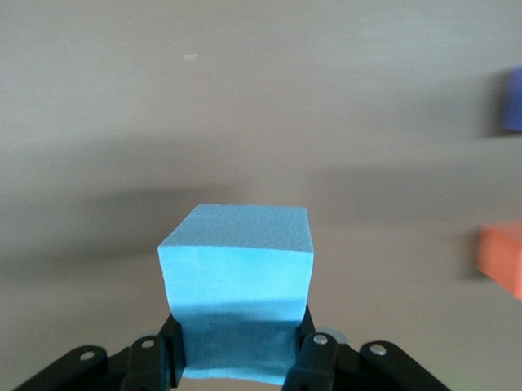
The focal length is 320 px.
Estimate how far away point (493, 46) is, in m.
0.296
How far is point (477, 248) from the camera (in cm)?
35.9
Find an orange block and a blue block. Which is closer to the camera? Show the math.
Orange block: pixel (501, 239), depth ≈ 33.1 cm
Blue block: pixel (236, 262), depth ≈ 11.5 cm
Comparison: 11.5 < 33.1
Closer to the camera: blue block
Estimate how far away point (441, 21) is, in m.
0.289
